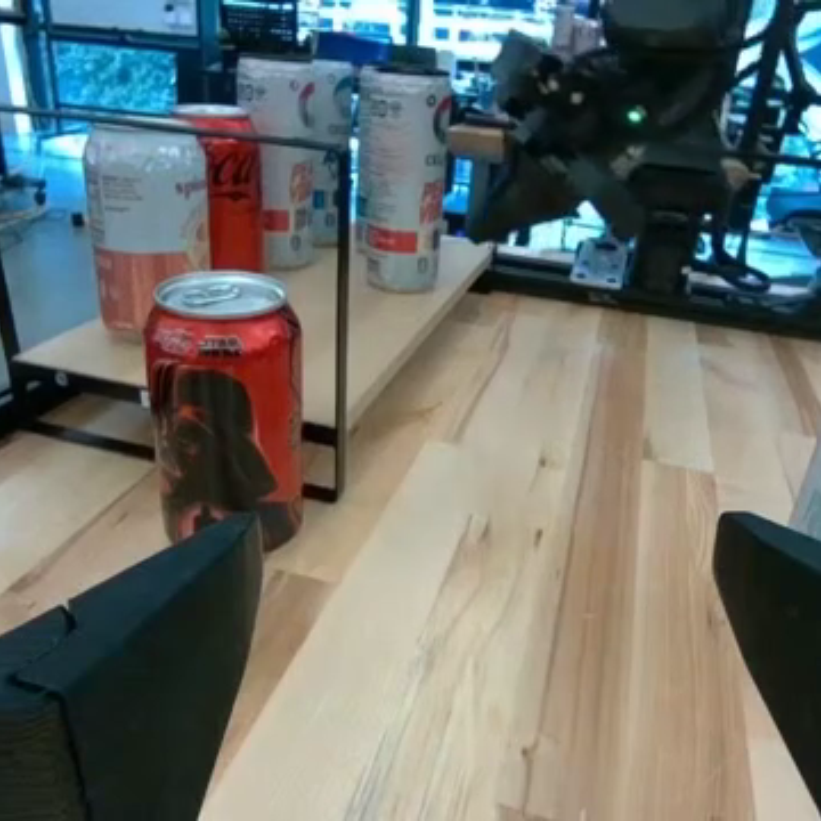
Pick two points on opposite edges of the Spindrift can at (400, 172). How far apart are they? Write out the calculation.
Physical span ≈ 15.5 cm
Opposite edges: (394, 290), (407, 69)
Apparent span = sqrt((407 - 394)^2 + (290 - 69)^2) = 221 px
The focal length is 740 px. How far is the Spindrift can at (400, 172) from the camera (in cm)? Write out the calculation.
Depth = focal length * physical span / apparent span = 740 * 15.5 / 221 = 51.9 cm
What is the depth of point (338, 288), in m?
0.328
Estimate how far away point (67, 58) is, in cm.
353.6
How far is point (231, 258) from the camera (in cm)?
50.5
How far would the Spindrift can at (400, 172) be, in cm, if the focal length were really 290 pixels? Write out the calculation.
Depth = focal length * physical span / apparent span = 290 * 15.5 / 221 = 20.3 cm
